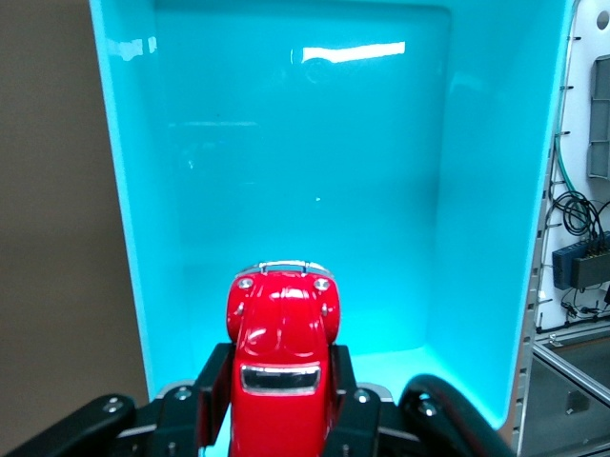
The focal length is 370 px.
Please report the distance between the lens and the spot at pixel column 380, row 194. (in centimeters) The distance from the camera to the spot at pixel column 380, row 194 is 31.3 cm.
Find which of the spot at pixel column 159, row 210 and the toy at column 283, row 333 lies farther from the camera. Of the spot at pixel column 159, row 210 and the toy at column 283, row 333, the camera is farther from the spot at pixel column 159, row 210.
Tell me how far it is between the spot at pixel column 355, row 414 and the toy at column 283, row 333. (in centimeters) The vector from the spot at pixel column 355, row 414 to the toy at column 283, row 333 has a length of 3.7 cm.
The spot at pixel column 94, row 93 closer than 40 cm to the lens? Yes.
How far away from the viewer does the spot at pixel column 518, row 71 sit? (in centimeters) In this image, the depth of the spot at pixel column 518, row 71 is roughly 23.1 cm.
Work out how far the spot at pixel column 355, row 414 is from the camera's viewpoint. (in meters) The spot at pixel column 355, row 414 lies at roughly 0.106 m from the camera.
